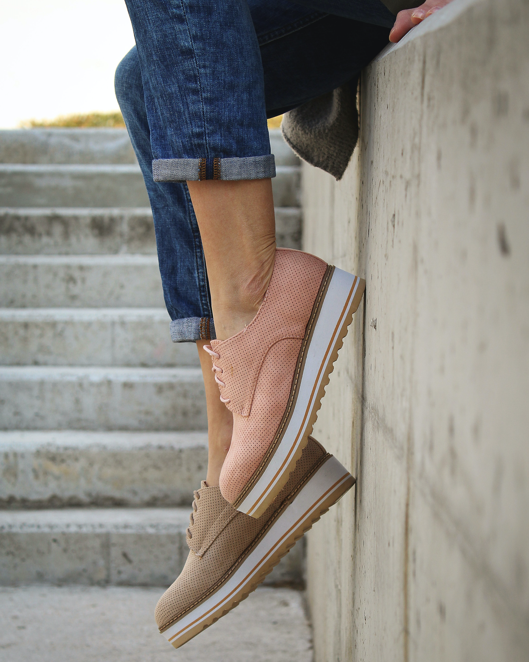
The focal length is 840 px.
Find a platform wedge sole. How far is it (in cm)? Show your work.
Location: (306, 388)
Edges: (254, 515), (350, 273)
Span in pixels = √((350 - 254)² + (515 - 273)²) = 260 px
Real span ≈ 26.2 cm
Depth = focal length · real span / span in pixels = 840 · 26.2 / 260 = 84.6 cm
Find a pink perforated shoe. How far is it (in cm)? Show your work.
Location: (281, 373)
Edges: (238, 508), (317, 258)
Span in pixels = √((317 - 238)² + (508 - 258)²) = 262 px
Real span ≈ 26.4 cm
Depth = focal length · real span / span in pixels = 840 · 26.4 / 262 = 84.6 cm
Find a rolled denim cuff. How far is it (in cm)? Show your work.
Location: (213, 169)
Edges: (153, 171), (274, 166)
Span in pixels = √((274 - 153)² + (171 - 166)²) = 121 px
Real span ≈ 11.5 cm
Depth = focal length · real span / span in pixels = 840 · 11.5 / 121 = 79.8 cm
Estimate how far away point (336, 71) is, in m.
0.909
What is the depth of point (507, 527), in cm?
51.2
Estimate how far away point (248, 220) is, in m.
0.822
